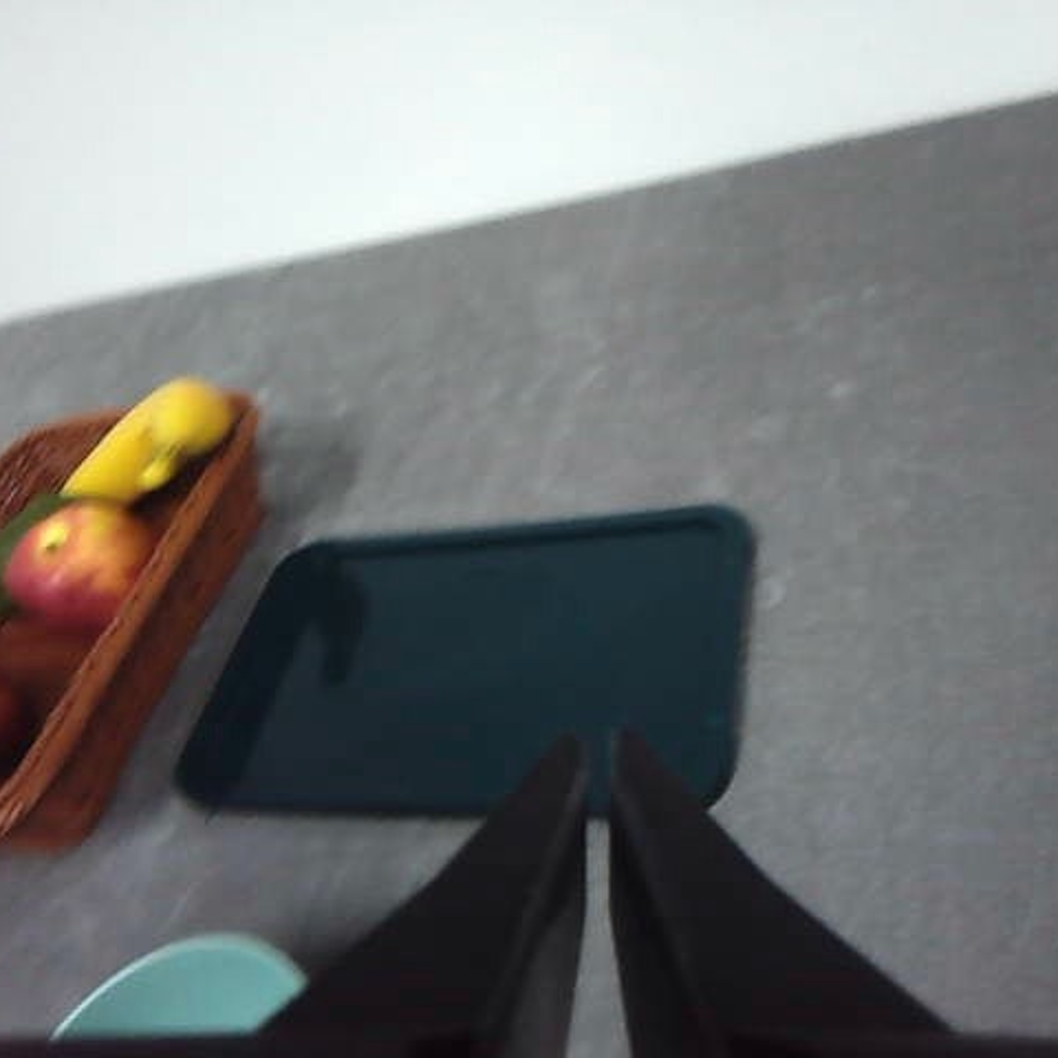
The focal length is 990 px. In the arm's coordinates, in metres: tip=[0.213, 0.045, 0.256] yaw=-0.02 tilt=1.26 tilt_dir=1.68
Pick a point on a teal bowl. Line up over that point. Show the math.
Teal bowl: at (214, 981)
Going straight down, the gripper lands: below the image
Offset right in the image ≈ -0.210 m
Offset up in the image ≈ 0.084 m
Image right, in the arm's axes = (cos(yaw), sin(yaw)) = (cos(-0.02), sin(-0.02)) = (1.000, -0.020)
Image up, in the arm's axes = (-sin(yaw), cos(yaw)) = (0.020, 1.000)
Move = offset right × image right + offset up × image up = -0.210 × (1.000, -0.020) + 0.084 × (0.020, 1.000) = (-0.208, 0.088) m
Target = tip + move = (0.213, 0.045) + (-0.208, 0.088) = (0.005, 0.133) m
Length of the move = √((-0.208)² + 0.088²) = 0.226 m
Already lined up (within 0.02 m)? 0.226 ≥ 0.02, so no
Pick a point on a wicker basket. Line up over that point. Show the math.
Wicker basket: at (93, 688)
Going straight down, the gripper lands: below the image
Offset right in the image ≈ -0.297 m
Offset up in the image ≈ 0.216 m
Image right, in the arm's axes = (cos(yaw), sin(yaw)) = (cos(-0.02), sin(-0.02)) = (1.000, -0.020)
Image up, in the arm's axes = (-sin(yaw), cos(yaw)) = (0.020, 1.000)
Move = offset right × image right + offset up × image up = -0.297 × (1.000, -0.020) + 0.216 × (0.020, 1.000) = (-0.293, 0.222) m
Target = tip + move = (0.213, 0.045) + (-0.293, 0.222) = (-0.080, 0.267) m
Length of the move = √((-0.293)² + 0.222²) = 0.368 m
Already lined up (within 0.02 m)? 0.368 ≥ 0.02, so no
